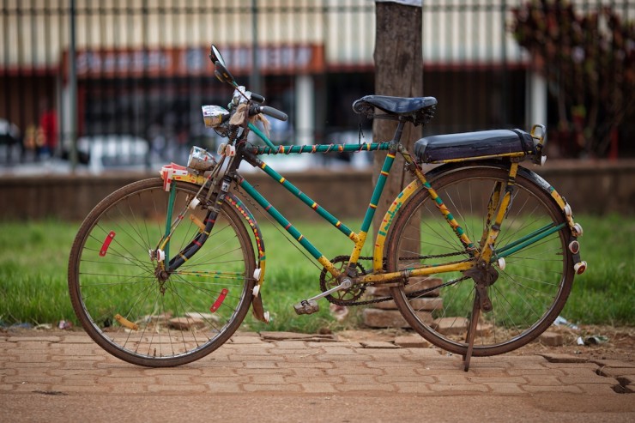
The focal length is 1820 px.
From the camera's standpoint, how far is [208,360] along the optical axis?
9266 mm

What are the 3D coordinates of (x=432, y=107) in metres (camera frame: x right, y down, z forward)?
(0.56, -0.51, 8.87)

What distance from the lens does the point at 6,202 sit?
71.2 feet

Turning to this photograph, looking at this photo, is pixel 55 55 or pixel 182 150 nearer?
pixel 182 150

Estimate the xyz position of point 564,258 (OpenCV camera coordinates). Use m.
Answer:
(1.23, 0.23, 9.06)

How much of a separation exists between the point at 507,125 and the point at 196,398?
1474 cm

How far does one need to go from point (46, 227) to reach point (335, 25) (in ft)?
84.1

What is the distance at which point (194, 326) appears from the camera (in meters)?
10.6

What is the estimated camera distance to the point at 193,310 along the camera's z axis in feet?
37.1

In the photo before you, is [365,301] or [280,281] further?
[280,281]

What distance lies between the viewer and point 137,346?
951 cm

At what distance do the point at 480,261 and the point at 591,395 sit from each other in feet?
3.54

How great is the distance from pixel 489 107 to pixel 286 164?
3.22m

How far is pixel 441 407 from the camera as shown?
7.82m

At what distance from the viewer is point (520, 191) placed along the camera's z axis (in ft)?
31.0

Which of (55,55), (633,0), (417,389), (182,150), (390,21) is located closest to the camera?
(417,389)

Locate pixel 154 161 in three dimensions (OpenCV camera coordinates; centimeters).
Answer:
(-219, -67, 2454)

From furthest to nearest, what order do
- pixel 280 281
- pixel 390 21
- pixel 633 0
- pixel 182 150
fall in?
1. pixel 633 0
2. pixel 182 150
3. pixel 280 281
4. pixel 390 21

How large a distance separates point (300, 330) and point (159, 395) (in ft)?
8.54

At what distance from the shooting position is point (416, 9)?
1056 centimetres

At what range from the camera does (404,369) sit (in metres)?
9.00

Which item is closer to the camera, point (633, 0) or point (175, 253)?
point (175, 253)

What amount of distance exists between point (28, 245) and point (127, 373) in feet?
30.6
